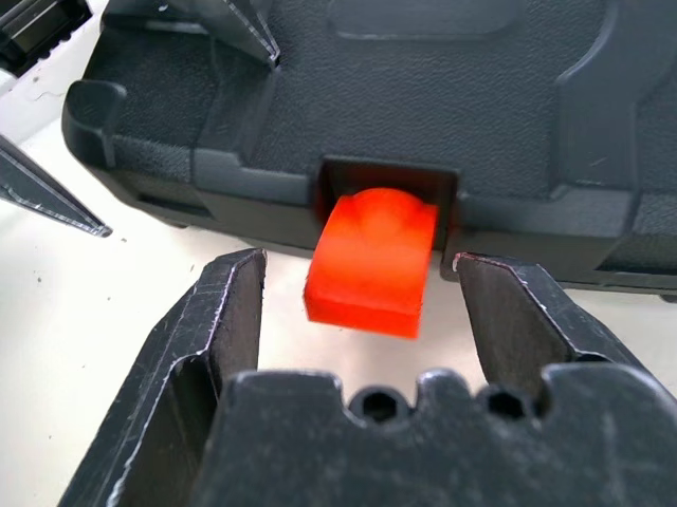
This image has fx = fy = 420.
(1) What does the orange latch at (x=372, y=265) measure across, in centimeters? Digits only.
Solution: 2.8
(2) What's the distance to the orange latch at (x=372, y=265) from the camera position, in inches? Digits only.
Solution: 4.0
